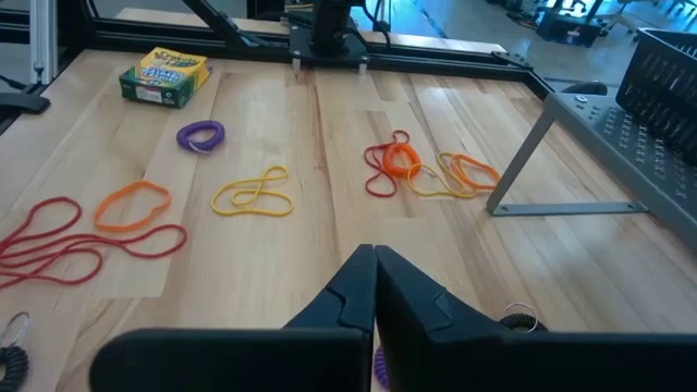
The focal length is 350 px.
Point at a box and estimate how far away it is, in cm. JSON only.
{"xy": [163, 81], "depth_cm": 43.1}
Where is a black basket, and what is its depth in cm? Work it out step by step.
Location: (657, 94)
Edges: (656, 29), (656, 135)
Size in pixels = 135 - 29 = 106 px
True size ≈ 7.9 cm
Depth = focal length · true size / size in pixels = 350 · 7.9 / 106 = 26.1 cm
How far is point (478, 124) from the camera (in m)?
0.510
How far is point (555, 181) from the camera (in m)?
0.437
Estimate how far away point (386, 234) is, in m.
0.336
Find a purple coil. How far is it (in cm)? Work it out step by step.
Location: (204, 146)
Edges: (176, 137), (223, 137)
Size in pixels = 223 - 176 = 47 px
True size ≈ 5.0 cm
Depth = focal length · true size / size in pixels = 350 · 5.0 / 47 = 37.2 cm
